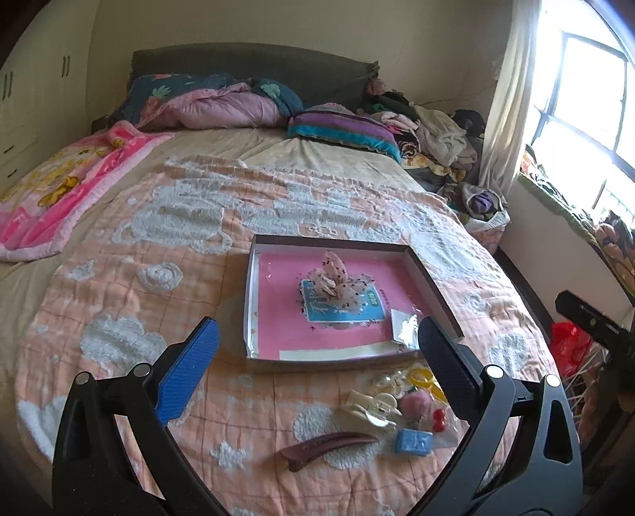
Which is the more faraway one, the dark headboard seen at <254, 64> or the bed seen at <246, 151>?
dark headboard
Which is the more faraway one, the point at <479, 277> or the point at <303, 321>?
point at <479, 277>
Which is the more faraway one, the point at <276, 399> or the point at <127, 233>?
point at <127, 233>
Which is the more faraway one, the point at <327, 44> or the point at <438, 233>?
point at <327, 44>
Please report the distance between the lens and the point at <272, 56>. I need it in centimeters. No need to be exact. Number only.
148
